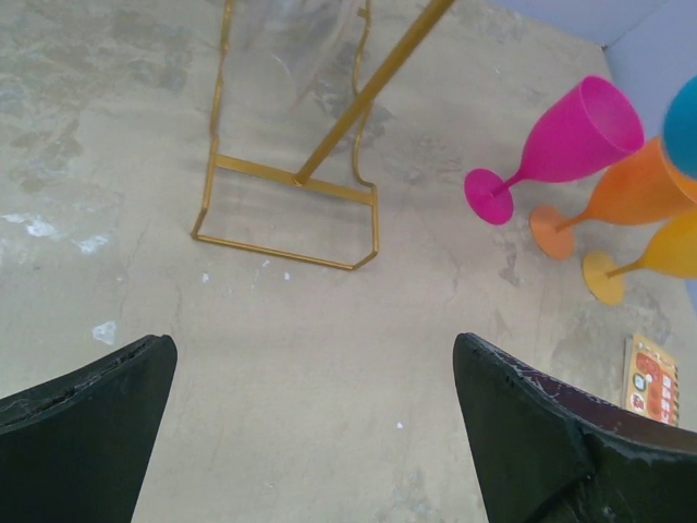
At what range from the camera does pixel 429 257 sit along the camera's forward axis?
49.4 centimetres

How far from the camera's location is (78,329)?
1.065ft

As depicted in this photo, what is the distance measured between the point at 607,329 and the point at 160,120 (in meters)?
0.56

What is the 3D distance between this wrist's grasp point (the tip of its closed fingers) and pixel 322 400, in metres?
0.26

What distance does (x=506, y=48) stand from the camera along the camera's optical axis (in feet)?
2.32

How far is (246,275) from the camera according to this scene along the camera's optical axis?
0.40m

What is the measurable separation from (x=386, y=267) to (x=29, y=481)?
0.40m

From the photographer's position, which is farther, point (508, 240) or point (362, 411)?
point (508, 240)

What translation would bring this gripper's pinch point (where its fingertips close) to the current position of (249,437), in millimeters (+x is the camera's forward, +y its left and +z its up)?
(205, 63, -107)

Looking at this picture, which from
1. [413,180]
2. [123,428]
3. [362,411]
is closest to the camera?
[123,428]

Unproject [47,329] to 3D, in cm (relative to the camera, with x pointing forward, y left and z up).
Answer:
(31.6, 20.9, -4.7)

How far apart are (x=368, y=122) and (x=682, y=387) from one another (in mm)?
527

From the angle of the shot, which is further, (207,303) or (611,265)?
(611,265)

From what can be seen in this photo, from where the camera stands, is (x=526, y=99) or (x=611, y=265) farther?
(x=526, y=99)

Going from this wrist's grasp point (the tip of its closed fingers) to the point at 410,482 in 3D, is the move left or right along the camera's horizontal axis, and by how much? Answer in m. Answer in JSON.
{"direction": "right", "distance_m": 0.064}

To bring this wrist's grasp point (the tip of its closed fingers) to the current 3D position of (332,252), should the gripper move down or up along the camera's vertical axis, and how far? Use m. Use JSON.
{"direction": "up", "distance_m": 0.035}

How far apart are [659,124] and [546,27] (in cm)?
24.7

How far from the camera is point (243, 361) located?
0.37 metres

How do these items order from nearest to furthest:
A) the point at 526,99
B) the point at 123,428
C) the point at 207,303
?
the point at 123,428
the point at 207,303
the point at 526,99

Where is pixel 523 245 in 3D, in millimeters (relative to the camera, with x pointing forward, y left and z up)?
(568, -210, 19)

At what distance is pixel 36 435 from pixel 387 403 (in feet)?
1.18

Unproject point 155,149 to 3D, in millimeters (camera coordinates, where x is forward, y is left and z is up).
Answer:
(398, 167, 96)

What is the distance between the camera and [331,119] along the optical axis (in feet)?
1.64

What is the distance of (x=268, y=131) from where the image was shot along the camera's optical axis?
0.46 m

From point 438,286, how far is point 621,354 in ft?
0.90

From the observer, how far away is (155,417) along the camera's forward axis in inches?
5.18

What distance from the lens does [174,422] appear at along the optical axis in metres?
0.33
